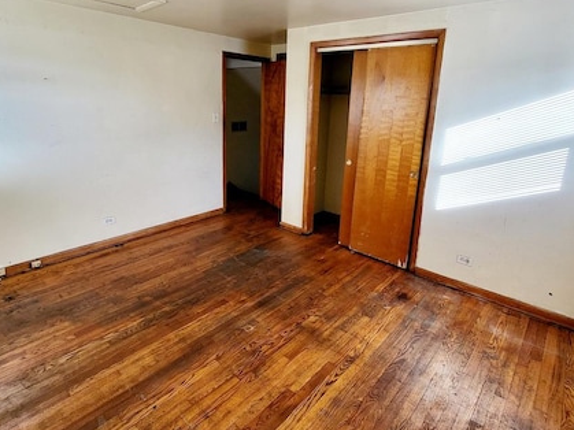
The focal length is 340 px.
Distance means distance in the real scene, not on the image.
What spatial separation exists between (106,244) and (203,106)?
74.7 inches

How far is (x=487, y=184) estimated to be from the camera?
2.73m

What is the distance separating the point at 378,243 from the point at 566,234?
1.43 metres

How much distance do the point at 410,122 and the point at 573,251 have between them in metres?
1.48

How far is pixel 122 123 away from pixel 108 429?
265 centimetres

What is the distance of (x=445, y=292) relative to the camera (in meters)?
3.02

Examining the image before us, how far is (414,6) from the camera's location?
2.56 meters

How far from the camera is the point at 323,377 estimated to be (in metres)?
2.08

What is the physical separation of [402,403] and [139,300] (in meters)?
1.93

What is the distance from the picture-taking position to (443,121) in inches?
111

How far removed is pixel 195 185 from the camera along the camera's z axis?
4.18m

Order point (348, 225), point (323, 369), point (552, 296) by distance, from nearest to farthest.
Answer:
point (323, 369) → point (552, 296) → point (348, 225)

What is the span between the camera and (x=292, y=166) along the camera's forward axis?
13.0 feet

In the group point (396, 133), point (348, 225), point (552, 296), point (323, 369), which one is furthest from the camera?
point (348, 225)

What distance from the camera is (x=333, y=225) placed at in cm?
443

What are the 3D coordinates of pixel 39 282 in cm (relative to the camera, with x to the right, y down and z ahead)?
(-209, 55, 283)

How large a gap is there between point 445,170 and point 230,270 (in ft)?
6.79

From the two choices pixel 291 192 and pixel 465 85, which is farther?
pixel 291 192

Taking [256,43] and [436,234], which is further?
[256,43]

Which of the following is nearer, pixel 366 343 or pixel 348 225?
pixel 366 343

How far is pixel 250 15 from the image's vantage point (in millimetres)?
2906

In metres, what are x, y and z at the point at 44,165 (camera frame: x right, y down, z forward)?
(-2.15, -0.46, 2.87)

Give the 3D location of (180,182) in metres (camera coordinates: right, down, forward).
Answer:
(-1.30, -0.41, 4.00)
